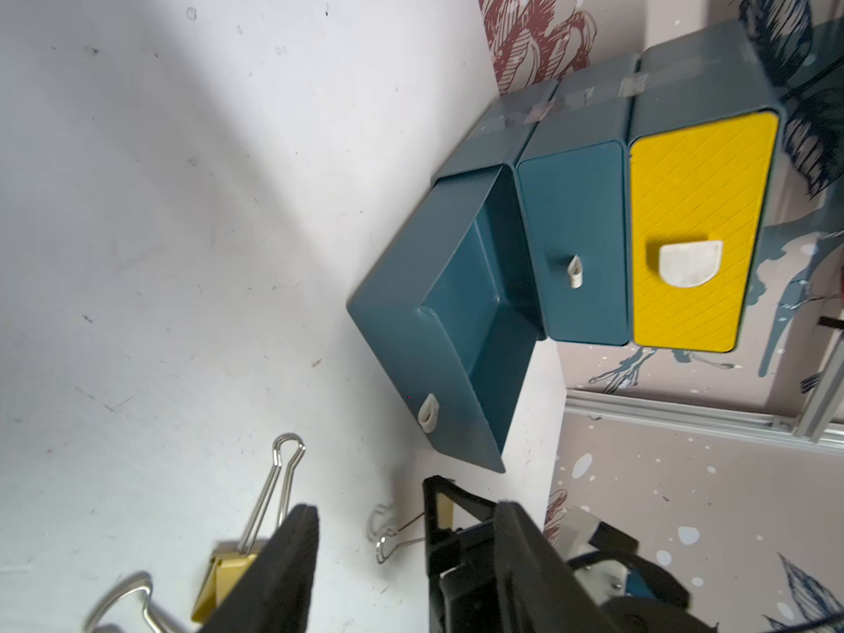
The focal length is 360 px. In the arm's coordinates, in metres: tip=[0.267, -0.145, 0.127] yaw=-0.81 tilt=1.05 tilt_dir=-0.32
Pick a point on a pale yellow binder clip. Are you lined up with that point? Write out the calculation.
Pale yellow binder clip: at (228, 566)
Going straight down, the gripper lands at: (184, 427)
Gap right in the picture: about 0.014 m
Gap up in the picture: about -0.066 m
Picture right, in the arm's axes = (cos(yaw), sin(yaw)) = (cos(-0.81), sin(-0.81)) = (0.689, -0.724)
Picture up, in the arm's axes = (-sin(yaw), cos(yaw)) = (0.724, 0.689)
Move = gap right * picture right + gap up * picture up = 0.014 * (0.689, -0.724) + (-0.066) * (0.724, 0.689) = (-0.038, -0.056) m
Goal = tip + move = (0.267, -0.145) + (-0.038, -0.056) = (0.229, -0.201) m
Distance to move = sqrt((-0.038)^2 + (-0.056)^2) = 0.068 m
Lined up (within 0.02 m)? 0.068 >= 0.02, so no
